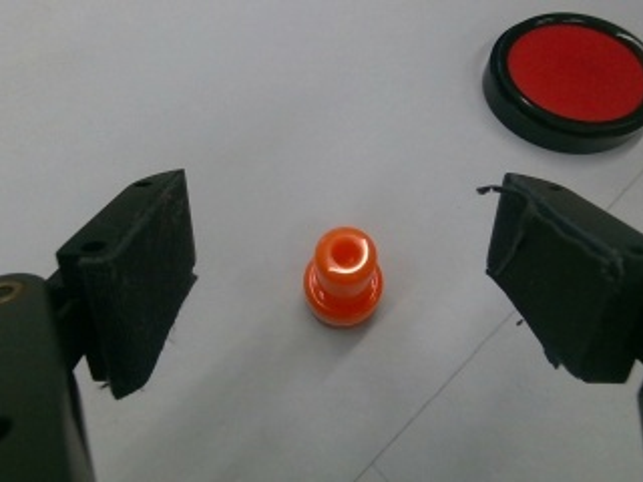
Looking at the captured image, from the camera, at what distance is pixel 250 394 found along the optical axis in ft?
0.458

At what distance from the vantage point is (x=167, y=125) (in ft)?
0.613

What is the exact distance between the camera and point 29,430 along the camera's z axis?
0.047 meters

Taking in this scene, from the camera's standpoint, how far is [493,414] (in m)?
0.137

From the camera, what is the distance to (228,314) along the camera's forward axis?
5.94 inches

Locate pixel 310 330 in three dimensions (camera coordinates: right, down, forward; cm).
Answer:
(-0.4, 3.0, 14.8)

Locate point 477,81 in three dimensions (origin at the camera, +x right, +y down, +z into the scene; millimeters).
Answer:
(70, -71, 196)

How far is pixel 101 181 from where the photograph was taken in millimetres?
175

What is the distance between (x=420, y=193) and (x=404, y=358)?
0.064 metres

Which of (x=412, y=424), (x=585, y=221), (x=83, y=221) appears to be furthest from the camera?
(x=83, y=221)

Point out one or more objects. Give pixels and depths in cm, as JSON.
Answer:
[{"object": "small orange peg", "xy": [344, 278], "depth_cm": 12.2}]

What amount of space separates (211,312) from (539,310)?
103 millimetres

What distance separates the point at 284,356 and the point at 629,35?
0.648 ft

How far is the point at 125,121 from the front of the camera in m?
0.188

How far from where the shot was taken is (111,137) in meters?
0.184

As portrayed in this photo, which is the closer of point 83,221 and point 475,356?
point 475,356

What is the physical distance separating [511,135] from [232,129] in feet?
0.385

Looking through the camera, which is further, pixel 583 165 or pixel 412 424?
pixel 583 165
